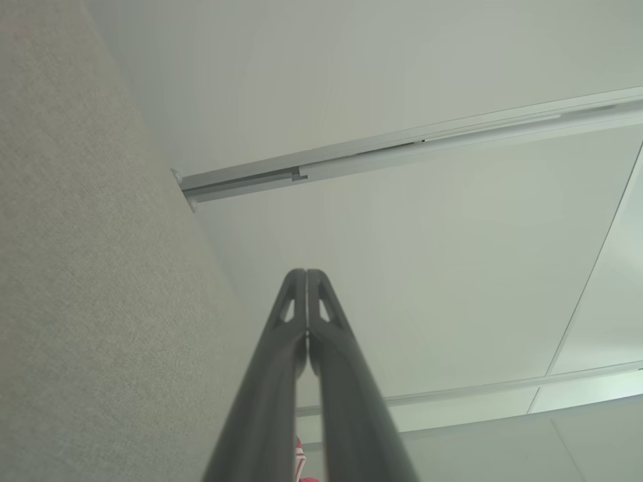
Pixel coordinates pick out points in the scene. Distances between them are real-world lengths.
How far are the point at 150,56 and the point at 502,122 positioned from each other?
0.687m

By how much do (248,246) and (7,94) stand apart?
65.4cm

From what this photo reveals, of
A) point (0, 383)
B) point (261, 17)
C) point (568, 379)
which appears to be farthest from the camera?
point (568, 379)

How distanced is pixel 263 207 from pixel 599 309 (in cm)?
101.1

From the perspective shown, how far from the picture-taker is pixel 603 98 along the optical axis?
663 millimetres

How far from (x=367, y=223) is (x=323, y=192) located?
0.138 metres

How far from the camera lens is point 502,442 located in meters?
1.168

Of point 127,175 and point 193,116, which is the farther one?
point 193,116

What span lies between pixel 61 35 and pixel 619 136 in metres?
0.966

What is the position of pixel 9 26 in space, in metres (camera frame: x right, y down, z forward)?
(-0.179, -0.124, 0.179)

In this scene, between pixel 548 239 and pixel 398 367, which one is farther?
pixel 398 367

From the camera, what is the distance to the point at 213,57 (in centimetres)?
57.9

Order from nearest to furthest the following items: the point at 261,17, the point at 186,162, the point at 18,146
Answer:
the point at 18,146
the point at 261,17
the point at 186,162

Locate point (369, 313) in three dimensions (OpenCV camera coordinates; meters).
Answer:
(0.144, 0.216, 0.971)

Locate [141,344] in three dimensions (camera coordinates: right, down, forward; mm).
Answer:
(-135, 78, 240)

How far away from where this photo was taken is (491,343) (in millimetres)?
1076

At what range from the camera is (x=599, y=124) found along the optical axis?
68.4 cm

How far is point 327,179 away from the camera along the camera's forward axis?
742 mm

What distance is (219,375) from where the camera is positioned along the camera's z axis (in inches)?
14.64

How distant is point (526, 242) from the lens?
857mm

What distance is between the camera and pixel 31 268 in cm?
16.3

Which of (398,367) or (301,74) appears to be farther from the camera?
(398,367)

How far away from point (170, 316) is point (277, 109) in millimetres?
479
